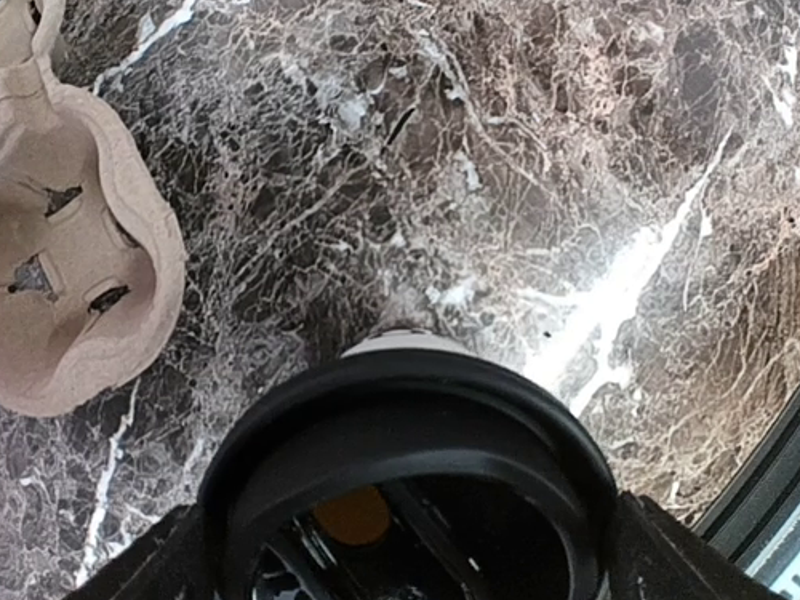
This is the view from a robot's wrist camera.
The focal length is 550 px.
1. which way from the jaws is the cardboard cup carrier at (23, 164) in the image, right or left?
Left.
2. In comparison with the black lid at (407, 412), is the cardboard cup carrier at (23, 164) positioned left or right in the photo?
Left.
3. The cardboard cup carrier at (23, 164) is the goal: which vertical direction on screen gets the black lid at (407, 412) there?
Up.
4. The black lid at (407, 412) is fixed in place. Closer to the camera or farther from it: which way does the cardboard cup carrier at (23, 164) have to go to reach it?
Closer.
